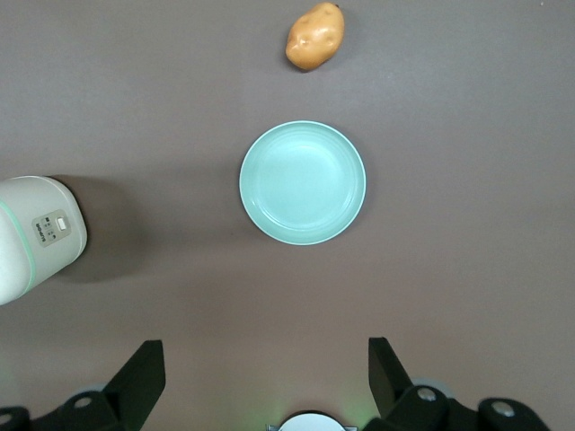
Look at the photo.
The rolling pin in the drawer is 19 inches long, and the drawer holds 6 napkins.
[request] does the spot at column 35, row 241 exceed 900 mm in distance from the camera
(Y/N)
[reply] N.
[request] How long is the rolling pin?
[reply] 19 inches
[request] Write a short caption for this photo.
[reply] Tabletop seen from a robot gripper
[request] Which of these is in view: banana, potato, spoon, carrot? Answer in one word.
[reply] Potato
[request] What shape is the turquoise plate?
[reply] Round
